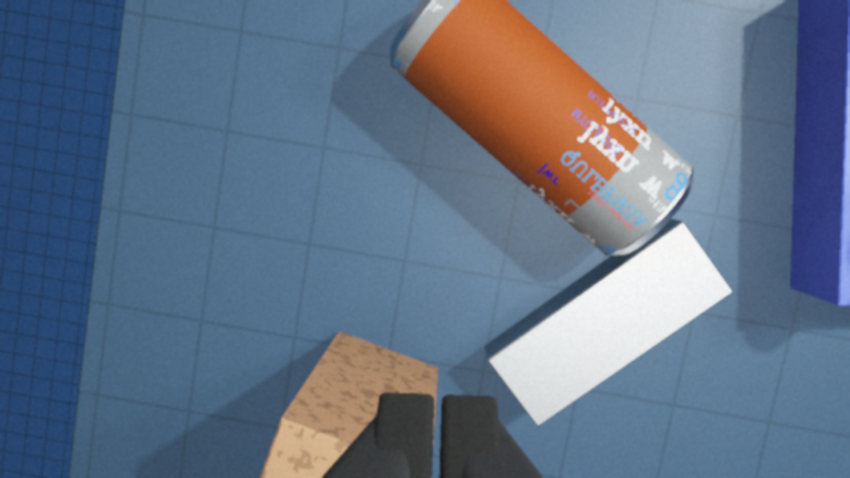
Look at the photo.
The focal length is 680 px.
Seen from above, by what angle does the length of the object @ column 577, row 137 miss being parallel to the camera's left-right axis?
41°
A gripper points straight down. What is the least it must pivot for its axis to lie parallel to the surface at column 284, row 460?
90°
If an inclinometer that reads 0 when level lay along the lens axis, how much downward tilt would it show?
83°
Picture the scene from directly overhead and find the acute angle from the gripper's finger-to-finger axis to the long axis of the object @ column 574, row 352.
38°
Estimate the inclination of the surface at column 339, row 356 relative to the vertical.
0°
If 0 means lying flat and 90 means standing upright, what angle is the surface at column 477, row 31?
11°
